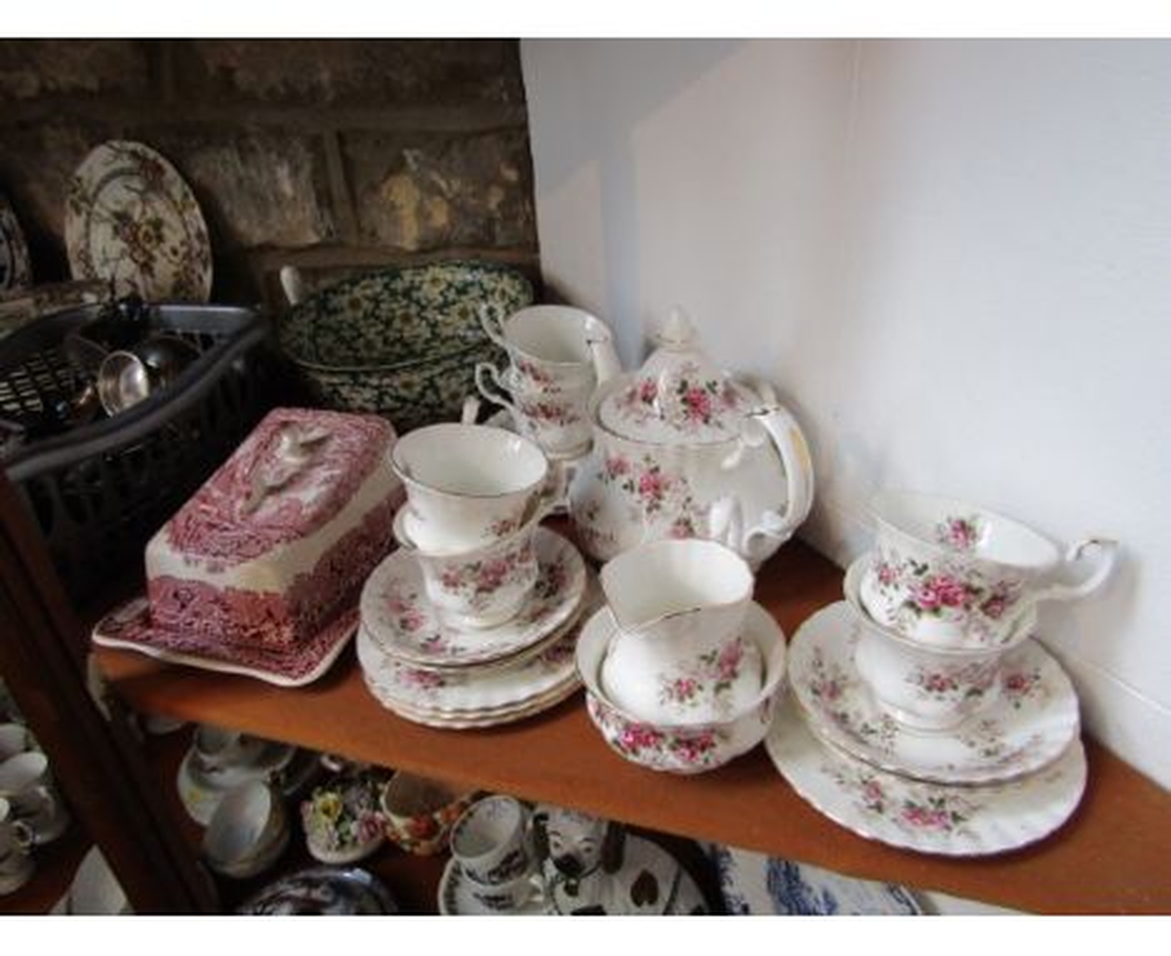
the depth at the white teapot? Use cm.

62.4 centimeters

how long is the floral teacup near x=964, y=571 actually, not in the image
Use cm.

12.0 centimeters

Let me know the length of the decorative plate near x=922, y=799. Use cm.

15.2 centimeters

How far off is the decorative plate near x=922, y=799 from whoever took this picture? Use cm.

53.8 centimeters

